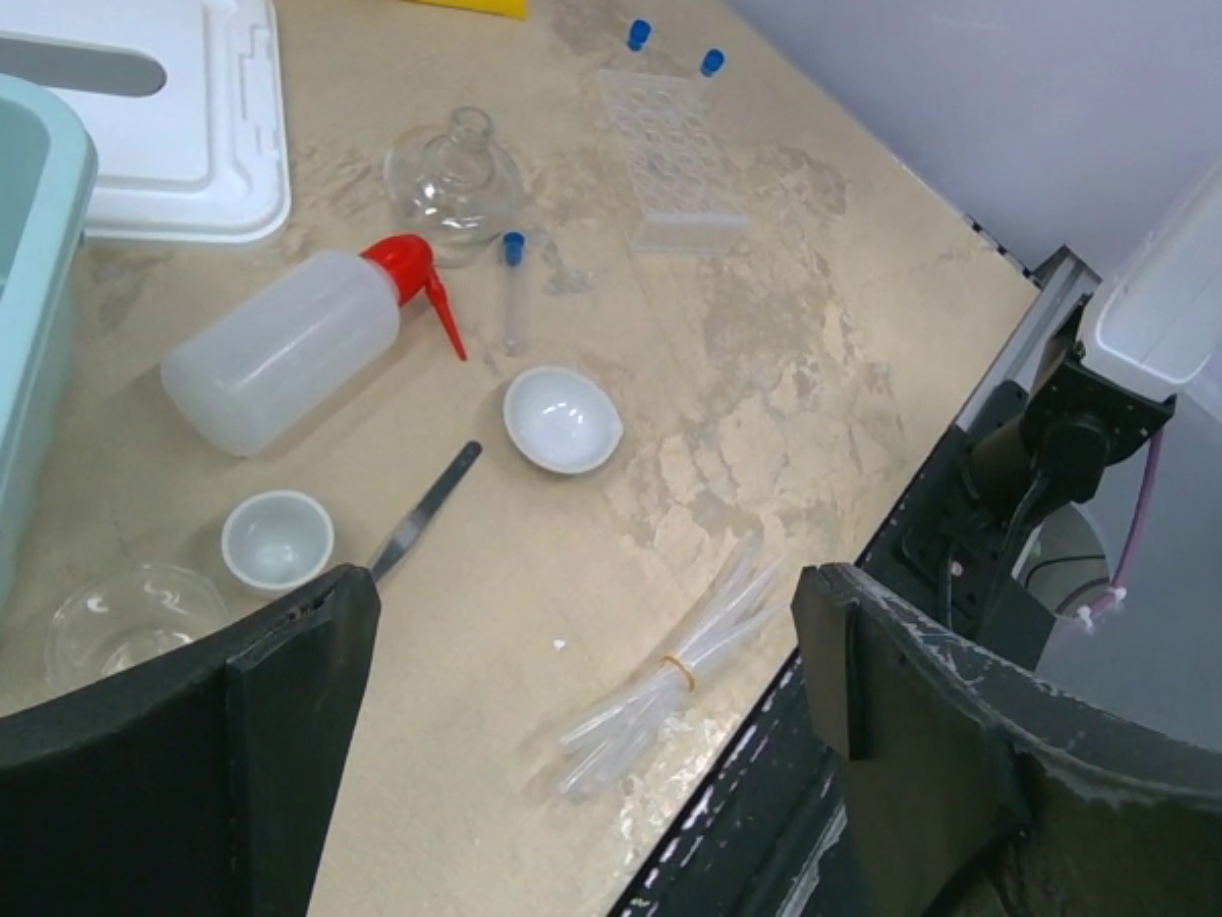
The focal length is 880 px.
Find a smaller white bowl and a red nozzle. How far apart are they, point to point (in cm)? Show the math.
Smaller white bowl: pixel (563, 418), depth ≈ 48.2 cm
Red nozzle: pixel (400, 253), depth ≈ 45.7 cm
Gap in the image plane ≈ 11.9 cm
Depth gap = 48.2 − 45.7 = 2.5 cm
Distance = √(gap in the image plane² + depth gap²) = √(11.9² + 2.5²) = 12.2 cm
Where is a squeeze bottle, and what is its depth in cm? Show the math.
Location: (251, 375)
Opposite edges: (280, 279), (331, 392)
Span in the image = √((331 − 280)² + (392 − 279)²) = 124 px
Physical span ≈ 5.9 cm
Distance from the camera = focal length × physical span / span in the image = 880 × 5.9 / 124 = 41.9 cm
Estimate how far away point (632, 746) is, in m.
0.413
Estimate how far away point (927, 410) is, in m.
0.615
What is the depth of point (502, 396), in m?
0.490
